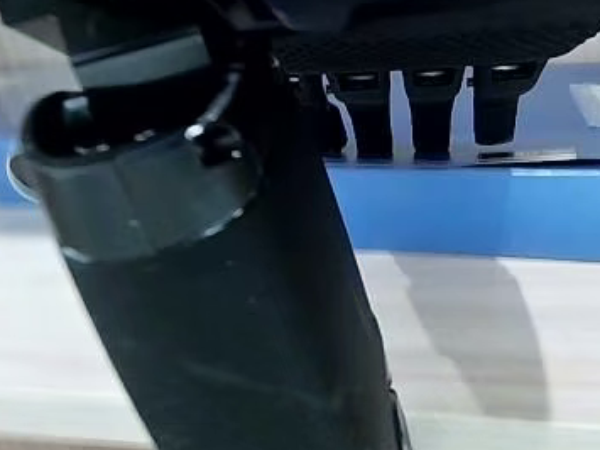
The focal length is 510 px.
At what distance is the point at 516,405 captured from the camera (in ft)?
0.376

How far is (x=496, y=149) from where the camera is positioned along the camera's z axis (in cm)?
16.2

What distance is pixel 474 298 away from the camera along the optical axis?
0.145 meters

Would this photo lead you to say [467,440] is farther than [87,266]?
Yes

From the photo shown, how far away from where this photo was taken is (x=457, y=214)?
0.512ft

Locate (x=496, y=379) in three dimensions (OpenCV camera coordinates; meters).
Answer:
(0.048, 0.038, 0.120)

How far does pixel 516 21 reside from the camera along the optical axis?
5.7cm

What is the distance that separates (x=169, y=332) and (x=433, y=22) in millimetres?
48

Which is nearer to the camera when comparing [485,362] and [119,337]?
[119,337]

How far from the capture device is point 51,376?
147 mm

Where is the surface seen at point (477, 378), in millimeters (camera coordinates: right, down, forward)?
(43, 37, 121)

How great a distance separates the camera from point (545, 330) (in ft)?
0.430

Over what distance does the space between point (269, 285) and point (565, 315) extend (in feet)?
0.356

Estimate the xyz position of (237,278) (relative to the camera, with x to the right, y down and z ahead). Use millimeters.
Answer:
(-7, 6, 61)

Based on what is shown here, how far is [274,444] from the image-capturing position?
72mm

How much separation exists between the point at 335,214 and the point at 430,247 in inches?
3.92

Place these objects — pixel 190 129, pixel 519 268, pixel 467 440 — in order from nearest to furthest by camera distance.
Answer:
pixel 190 129, pixel 467 440, pixel 519 268

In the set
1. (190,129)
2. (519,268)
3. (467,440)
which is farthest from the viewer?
(519,268)

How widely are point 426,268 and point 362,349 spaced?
0.091 m

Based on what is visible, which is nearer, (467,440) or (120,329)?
(120,329)

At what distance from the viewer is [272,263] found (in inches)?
2.45
